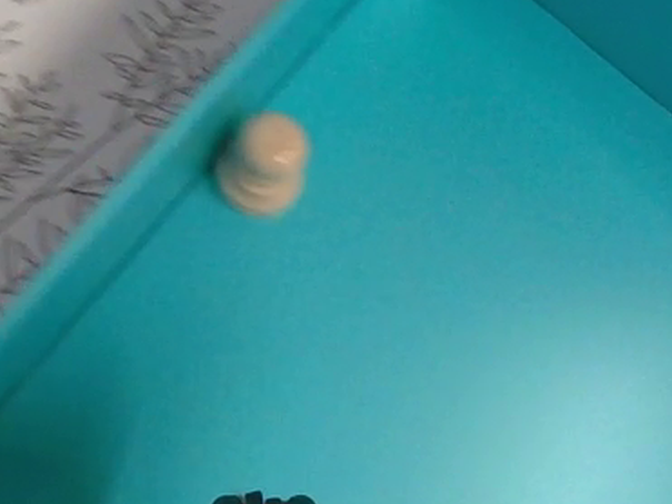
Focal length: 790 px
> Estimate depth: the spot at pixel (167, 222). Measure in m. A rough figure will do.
0.15 meters
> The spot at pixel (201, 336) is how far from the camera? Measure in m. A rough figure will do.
0.14 meters
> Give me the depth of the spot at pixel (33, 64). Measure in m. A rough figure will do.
0.15 meters
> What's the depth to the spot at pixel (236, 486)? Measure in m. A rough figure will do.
0.14 meters
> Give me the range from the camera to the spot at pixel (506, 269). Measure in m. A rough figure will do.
0.16 meters
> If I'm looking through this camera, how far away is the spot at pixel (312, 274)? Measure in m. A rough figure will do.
0.15 meters
